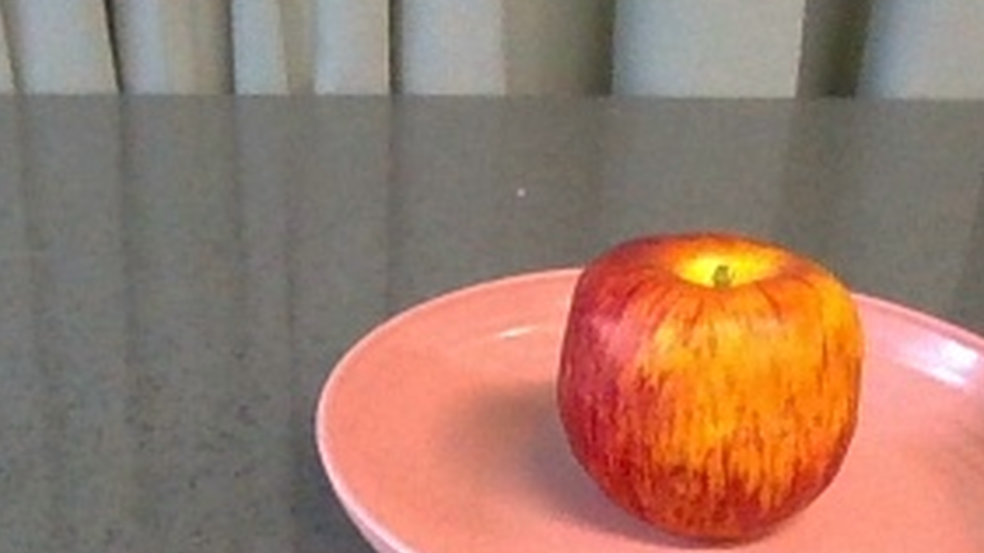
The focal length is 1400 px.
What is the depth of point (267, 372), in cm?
43.2
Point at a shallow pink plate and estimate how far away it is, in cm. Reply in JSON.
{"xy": [982, 505], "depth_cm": 34.4}
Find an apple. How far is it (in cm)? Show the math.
Pixel: (709, 348)
Edges: (692, 536), (725, 237)
Span in the image = sqrt((725 - 692)**2 + (536 - 237)**2) = 301 px
Actual span ~ 7.1 cm
Depth = focal length * actual span / span in the image = 1400 * 7.1 / 301 = 33.0 cm
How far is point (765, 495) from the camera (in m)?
0.315
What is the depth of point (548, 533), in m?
0.342
